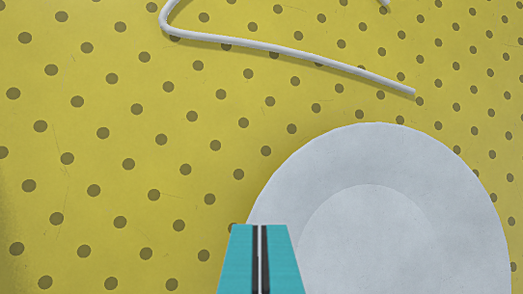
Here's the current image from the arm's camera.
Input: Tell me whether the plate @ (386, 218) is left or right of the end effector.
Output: My answer: right.
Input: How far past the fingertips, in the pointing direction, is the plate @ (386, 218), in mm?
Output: 141 mm in the pointing direction.
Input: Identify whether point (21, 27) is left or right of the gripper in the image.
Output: Looks like left.
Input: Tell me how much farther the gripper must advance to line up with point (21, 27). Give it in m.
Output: About 0.131 m, forward only.
